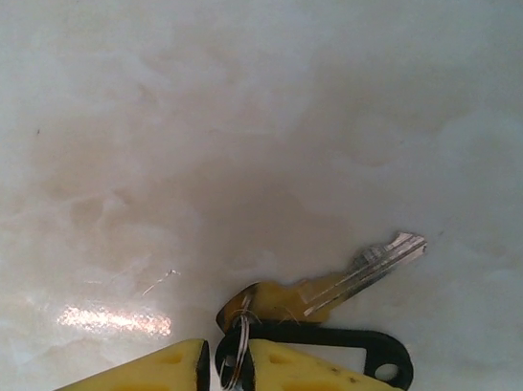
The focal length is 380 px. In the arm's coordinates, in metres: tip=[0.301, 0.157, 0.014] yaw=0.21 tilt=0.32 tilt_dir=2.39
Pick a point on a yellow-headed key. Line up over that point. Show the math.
Yellow-headed key: pixel (349, 277)
Spot straight below the gripper: (229, 349)
Error right in the image: about 0.029 m
Error up in the image: about 0.020 m
Image right, in the arm's axes = (cos(yaw), sin(yaw)) = (cos(0.21), sin(0.21)) = (0.978, 0.208)
Image up, in the arm's axes = (-sin(yaw), cos(yaw)) = (-0.208, 0.978)
Move = error right * image right + error up * image up = 0.029 * (0.978, 0.208) + 0.020 * (-0.208, 0.978) = (0.024, 0.026) m
Target = tip + move = (0.301, 0.157) + (0.024, 0.026) = (0.325, 0.183) m
Length of the move = sqrt(0.024^2 + 0.026^2) = 0.035 m
Lined up already (within 0.02 m)? 0.035 >= 0.02, so no
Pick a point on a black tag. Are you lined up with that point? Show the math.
Black tag: pixel (339, 340)
Spot straight below the gripper: (229, 349)
Error right in the image: about 0.028 m
Error up in the image: about 0.004 m
Image right, in the arm's axes = (cos(yaw), sin(yaw)) = (cos(0.21), sin(0.21)) = (0.978, 0.208)
Image up, in the arm's axes = (-sin(yaw), cos(yaw)) = (-0.208, 0.978)
Move = error right * image right + error up * image up = 0.028 * (0.978, 0.208) + 0.004 * (-0.208, 0.978) = (0.027, 0.010) m
Target = tip + move = (0.301, 0.157) + (0.027, 0.010) = (0.328, 0.167) m
Length of the move = sqrt(0.027^2 + 0.010^2) = 0.029 m
Lined up (within 0.02 m)? 0.029 >= 0.02, so no
